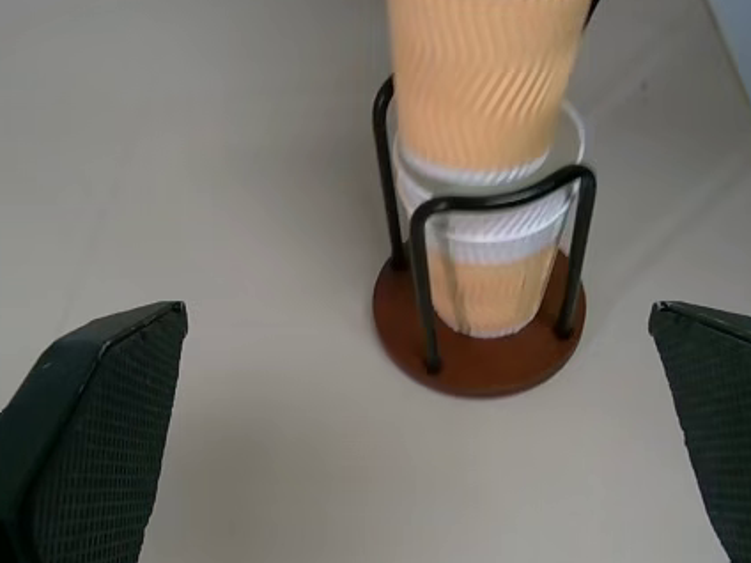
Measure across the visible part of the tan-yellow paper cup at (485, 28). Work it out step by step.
Real size: about 6.0 cm
Opposite edges: (389, 13), (578, 44)
Apparent size = sqrt((578 - 389)^2 + (44 - 13)^2) = 192 px
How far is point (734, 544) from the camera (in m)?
0.082
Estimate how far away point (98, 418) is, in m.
0.072
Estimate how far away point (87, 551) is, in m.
0.069
